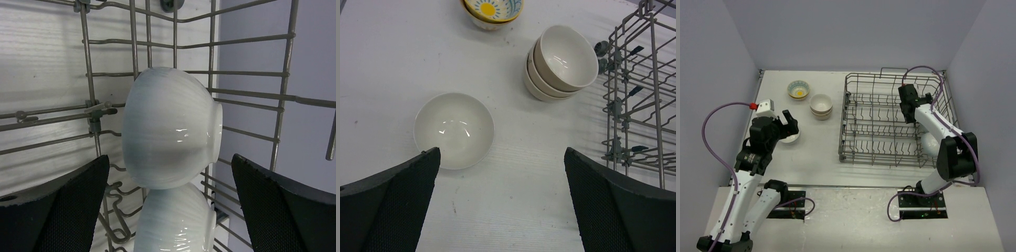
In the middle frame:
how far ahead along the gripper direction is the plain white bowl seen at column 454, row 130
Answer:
Approx. 155mm.
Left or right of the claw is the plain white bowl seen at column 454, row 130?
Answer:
Left.
